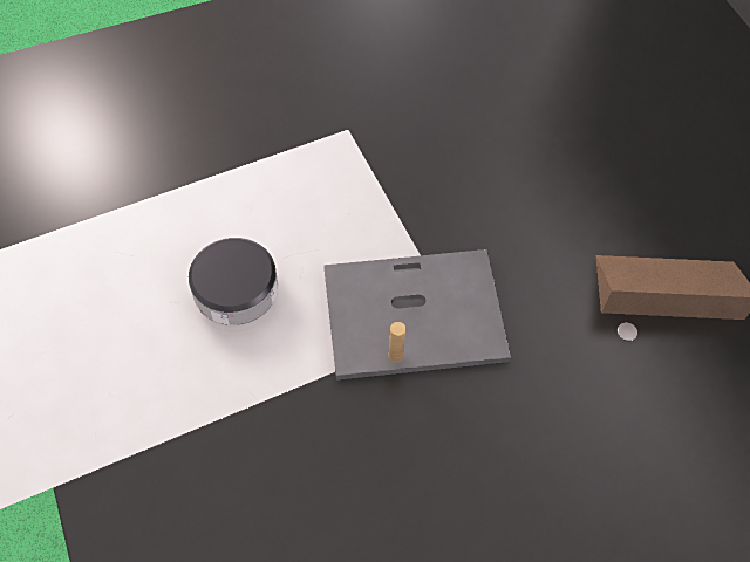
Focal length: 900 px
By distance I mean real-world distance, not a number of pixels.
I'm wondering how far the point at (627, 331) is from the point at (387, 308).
0.237 metres

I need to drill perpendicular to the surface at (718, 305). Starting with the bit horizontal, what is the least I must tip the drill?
0°

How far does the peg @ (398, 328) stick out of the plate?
0.056 metres

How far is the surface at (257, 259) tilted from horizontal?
0°

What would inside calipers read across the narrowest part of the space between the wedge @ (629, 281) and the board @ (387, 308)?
0.102 metres

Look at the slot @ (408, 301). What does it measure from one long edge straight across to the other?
0.014 metres

